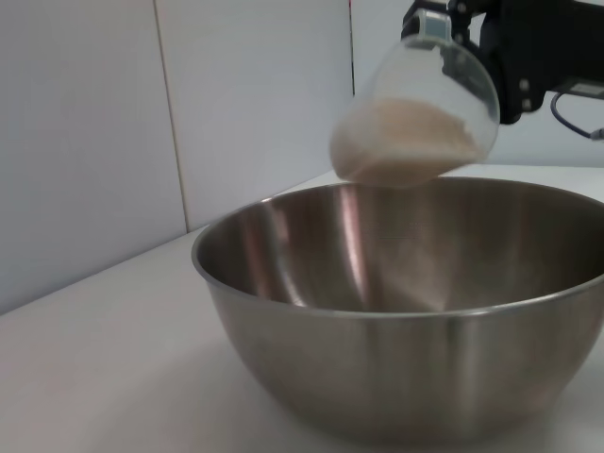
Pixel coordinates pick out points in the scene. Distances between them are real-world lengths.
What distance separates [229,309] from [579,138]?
0.656 meters

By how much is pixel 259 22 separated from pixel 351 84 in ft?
0.791

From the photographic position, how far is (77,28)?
49.8cm

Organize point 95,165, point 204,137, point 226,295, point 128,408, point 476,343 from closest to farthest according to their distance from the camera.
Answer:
point 476,343
point 226,295
point 128,408
point 95,165
point 204,137

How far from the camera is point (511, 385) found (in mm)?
232

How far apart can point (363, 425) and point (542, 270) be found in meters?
0.154

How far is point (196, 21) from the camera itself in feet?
2.003

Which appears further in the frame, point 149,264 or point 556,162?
point 556,162

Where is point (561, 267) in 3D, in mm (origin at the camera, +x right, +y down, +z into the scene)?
(146, 21, 320)

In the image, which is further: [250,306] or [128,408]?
[128,408]

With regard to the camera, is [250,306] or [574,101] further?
[574,101]

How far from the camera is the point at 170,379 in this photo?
34.9 cm

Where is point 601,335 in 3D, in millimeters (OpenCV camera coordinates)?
(188, 66, 358)

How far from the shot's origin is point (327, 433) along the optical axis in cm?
28.1

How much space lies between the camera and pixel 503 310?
0.689 ft

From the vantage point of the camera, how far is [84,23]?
0.503 m

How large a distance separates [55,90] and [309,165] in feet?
1.314

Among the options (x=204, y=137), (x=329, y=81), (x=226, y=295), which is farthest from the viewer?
(x=329, y=81)

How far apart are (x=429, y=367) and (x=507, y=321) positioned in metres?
0.034

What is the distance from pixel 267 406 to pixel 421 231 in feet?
0.540

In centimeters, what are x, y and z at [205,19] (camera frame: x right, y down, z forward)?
(-9.7, -22.5, 62.1)

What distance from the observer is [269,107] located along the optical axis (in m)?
0.729

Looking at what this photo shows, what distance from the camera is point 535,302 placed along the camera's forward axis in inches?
8.36
